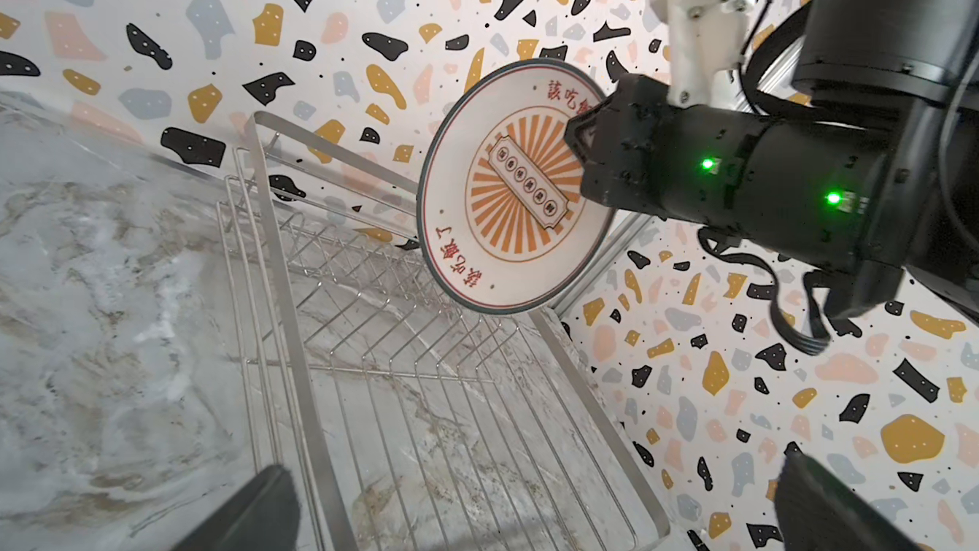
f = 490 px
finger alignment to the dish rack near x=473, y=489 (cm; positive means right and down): [-5.6, 32.1]
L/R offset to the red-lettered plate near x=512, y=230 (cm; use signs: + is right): -1.6
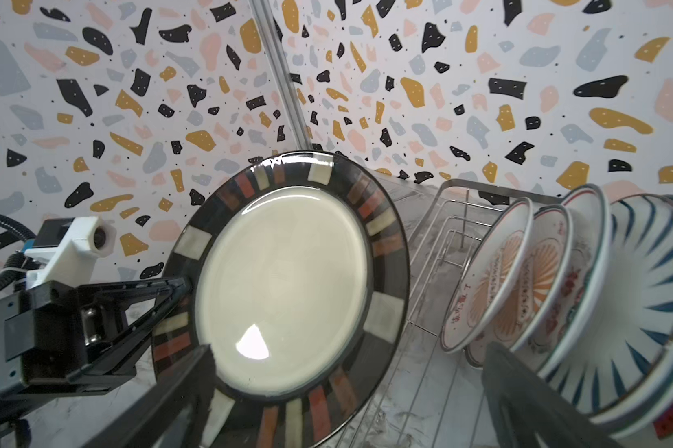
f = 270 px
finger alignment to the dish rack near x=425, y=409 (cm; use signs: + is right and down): [8.3, 24.5]
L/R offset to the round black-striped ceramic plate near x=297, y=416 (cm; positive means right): -3.4
